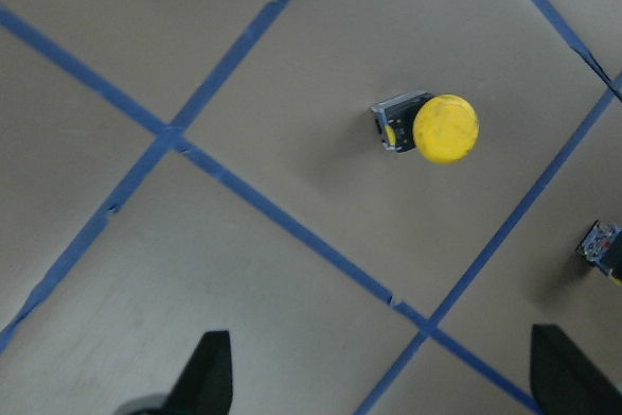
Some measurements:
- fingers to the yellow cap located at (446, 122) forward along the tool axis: 124 mm
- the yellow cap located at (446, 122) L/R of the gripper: right
